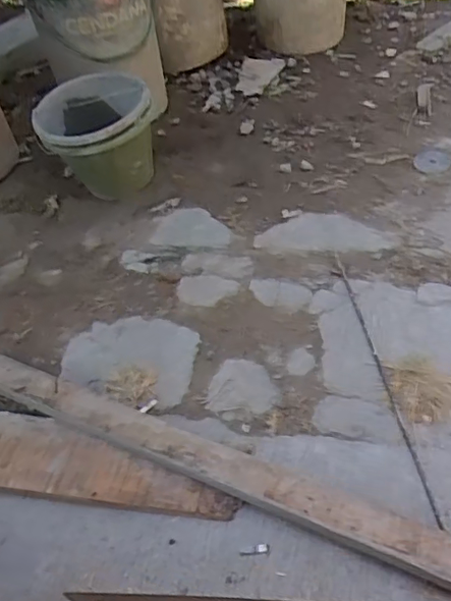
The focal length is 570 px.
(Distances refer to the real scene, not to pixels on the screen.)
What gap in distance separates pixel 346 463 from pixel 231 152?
0.820 metres

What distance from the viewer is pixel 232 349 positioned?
93.7 cm

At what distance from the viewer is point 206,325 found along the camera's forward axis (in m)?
0.979

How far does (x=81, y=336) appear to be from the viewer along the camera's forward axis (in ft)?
3.209

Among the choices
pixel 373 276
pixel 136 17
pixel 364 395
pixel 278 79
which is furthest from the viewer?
pixel 278 79

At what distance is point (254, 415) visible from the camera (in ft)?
2.773

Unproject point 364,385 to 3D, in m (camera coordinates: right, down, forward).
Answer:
(0.214, 0.130, 0.854)

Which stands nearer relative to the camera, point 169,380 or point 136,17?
point 169,380

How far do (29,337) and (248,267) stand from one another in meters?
0.406

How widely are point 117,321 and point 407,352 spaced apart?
0.496m

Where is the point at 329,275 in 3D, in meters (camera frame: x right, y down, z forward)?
(0.189, -0.044, 1.031)

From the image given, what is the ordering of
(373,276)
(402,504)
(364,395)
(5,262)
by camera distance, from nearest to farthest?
(402,504), (364,395), (373,276), (5,262)

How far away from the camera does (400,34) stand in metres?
1.597

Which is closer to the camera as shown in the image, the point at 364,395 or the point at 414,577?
the point at 414,577

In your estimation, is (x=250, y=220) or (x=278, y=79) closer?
(x=250, y=220)

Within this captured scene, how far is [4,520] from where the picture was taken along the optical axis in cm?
78.3

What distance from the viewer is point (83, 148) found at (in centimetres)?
109.7

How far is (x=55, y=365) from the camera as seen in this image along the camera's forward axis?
0.958 m

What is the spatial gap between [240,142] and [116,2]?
37.6 cm

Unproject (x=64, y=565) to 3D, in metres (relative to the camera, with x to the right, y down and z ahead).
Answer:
(-0.204, 0.336, 0.712)

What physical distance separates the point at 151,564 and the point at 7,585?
18.2cm

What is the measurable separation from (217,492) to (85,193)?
2.509 feet

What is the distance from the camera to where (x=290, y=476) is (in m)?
0.729
